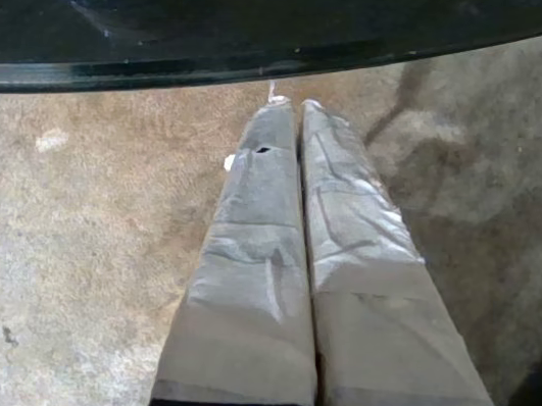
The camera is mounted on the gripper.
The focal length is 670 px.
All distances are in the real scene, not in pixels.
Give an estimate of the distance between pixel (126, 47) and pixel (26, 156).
46.2 centimetres
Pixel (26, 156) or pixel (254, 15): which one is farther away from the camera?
pixel (26, 156)
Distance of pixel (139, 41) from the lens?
12.1 centimetres
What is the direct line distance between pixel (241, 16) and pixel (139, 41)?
2.0 centimetres
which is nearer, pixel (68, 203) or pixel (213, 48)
pixel (213, 48)
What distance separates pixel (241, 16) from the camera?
12.5 centimetres
